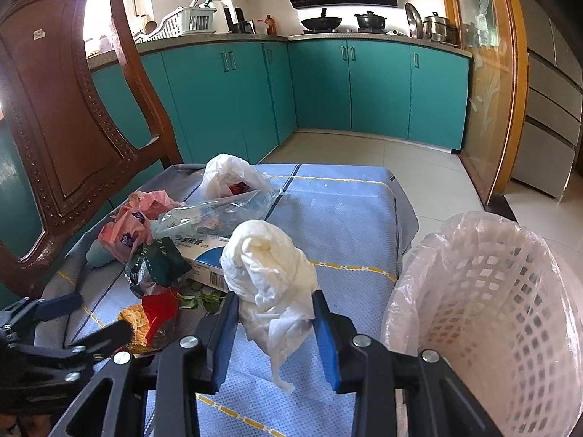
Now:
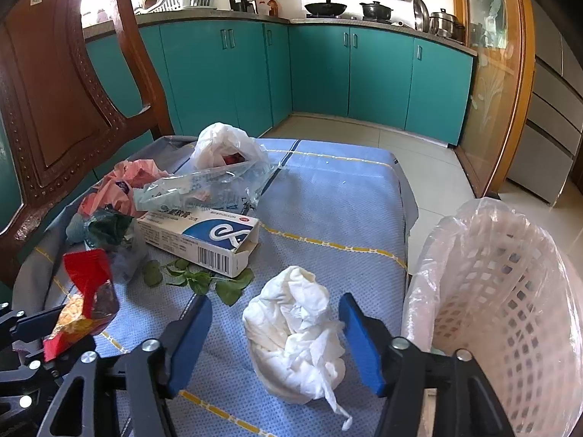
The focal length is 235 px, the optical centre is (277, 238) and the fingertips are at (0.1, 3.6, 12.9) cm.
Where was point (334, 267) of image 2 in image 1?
[332, 285]
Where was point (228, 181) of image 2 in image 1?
[233, 211]
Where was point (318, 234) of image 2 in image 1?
[317, 255]
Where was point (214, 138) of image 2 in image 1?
[220, 169]
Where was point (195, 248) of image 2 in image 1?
[207, 273]
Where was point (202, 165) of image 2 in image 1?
[210, 194]
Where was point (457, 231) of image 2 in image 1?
[438, 247]
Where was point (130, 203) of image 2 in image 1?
[146, 232]
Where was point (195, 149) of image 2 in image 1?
[203, 180]
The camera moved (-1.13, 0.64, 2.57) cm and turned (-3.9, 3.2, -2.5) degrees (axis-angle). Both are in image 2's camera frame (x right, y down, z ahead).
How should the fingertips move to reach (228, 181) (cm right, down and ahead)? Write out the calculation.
Match in image 1: (233, 211)
Lens distortion: too large to triangulate
Estimated depth ≈ 22.2 cm
Right of the camera ≈ -4.8 cm
Down from the camera ≈ -5.6 cm
From the fingertips = (right, down, depth) - fingertips = (-4.8, -5.6, 22.2) - (0.1, 3.6, 12.9) = (-4.9, -9.2, 9.3) cm
Would closing now pinch that exact spot? no
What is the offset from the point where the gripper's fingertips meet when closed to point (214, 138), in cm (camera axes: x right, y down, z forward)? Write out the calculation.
Match in image 1: (220, 169)
Lens distortion: small
Without the rotation = (220, 169) rotated by (3.9, -3.2, 2.5) degrees = (208, 147)
Parallax in y = 147 - 138 = 9 px, too small to triangulate
Estimated depth ≈ 25.8 cm
Right of the camera ≈ -7.6 cm
Down from the camera ≈ -12.1 cm
From the fingertips = (right, down, depth) - fingertips = (-7.6, -12.1, 25.8) - (0.1, 3.6, 12.9) = (-7.7, -15.7, 12.9) cm
Would closing now pinch that exact spot? no
